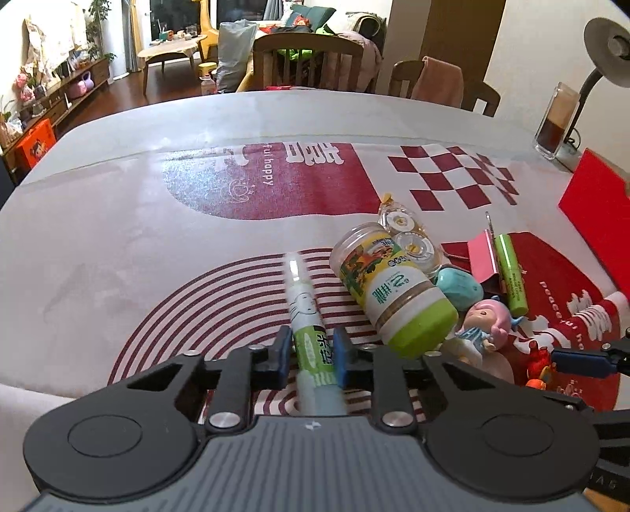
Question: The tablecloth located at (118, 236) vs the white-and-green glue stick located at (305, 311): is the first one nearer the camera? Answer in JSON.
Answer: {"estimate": false}

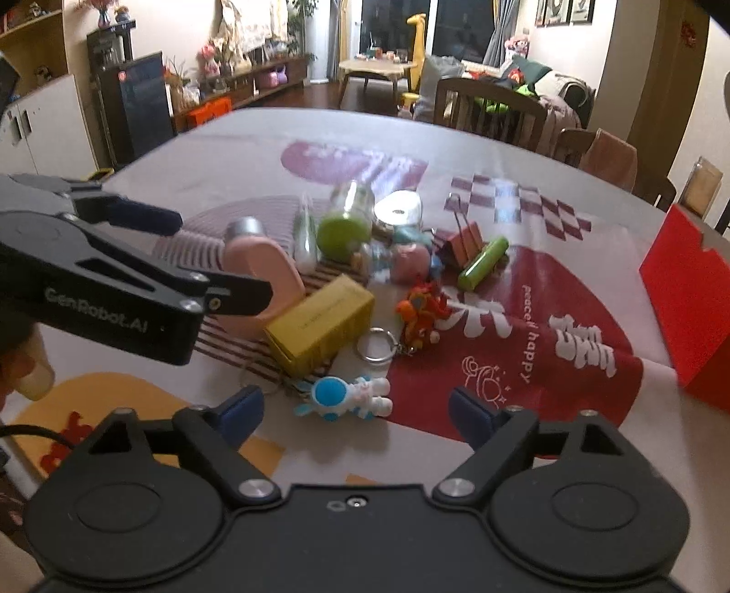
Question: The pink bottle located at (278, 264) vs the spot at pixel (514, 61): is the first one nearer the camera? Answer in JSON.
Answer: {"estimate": true}

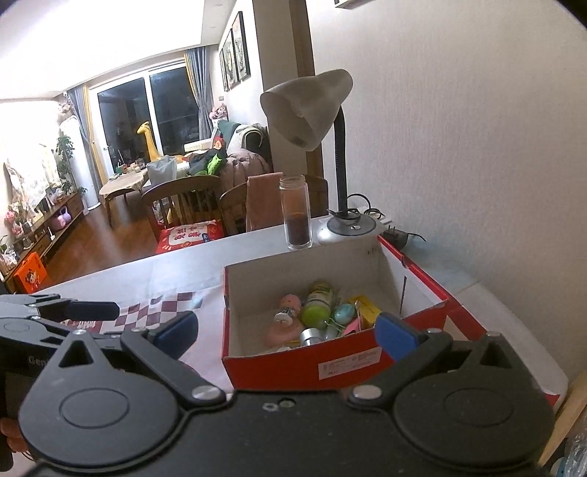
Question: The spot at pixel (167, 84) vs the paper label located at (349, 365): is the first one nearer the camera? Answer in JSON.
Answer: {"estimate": false}

